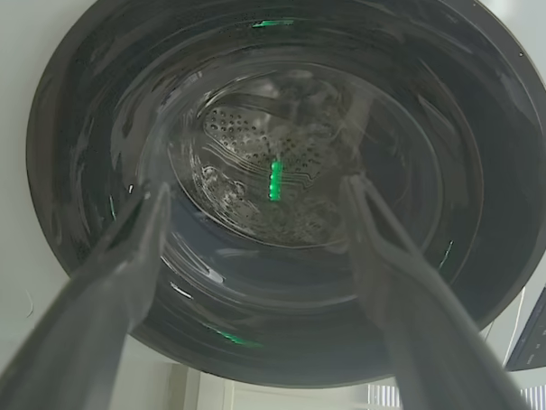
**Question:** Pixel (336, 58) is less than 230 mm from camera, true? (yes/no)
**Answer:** No

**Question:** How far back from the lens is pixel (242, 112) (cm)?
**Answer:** 45.4 cm

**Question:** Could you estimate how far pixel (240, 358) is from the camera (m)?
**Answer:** 0.554 m

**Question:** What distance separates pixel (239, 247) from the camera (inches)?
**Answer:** 21.9 in

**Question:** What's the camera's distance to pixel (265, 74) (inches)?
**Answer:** 15.8 in

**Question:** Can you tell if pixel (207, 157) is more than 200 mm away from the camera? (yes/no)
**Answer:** Yes

